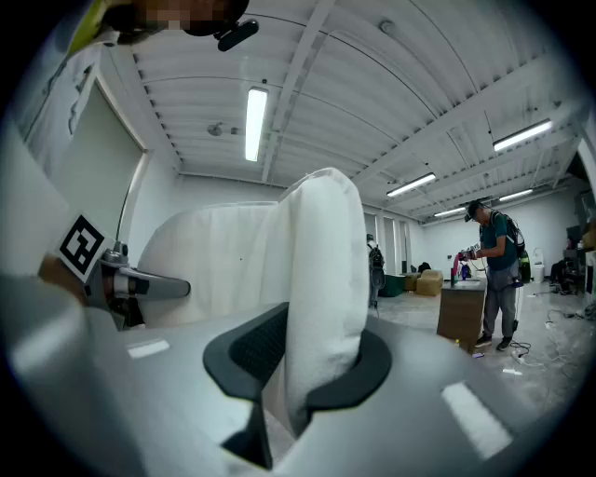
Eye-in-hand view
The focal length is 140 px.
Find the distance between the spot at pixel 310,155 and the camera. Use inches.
about 92.5 in
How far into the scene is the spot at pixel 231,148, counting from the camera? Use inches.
about 84.0 in
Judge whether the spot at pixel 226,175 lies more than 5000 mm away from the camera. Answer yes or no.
no
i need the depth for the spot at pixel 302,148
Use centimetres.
about 218.7 cm
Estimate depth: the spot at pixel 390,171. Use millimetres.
about 2582 mm
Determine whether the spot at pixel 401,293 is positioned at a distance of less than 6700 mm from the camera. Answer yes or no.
yes
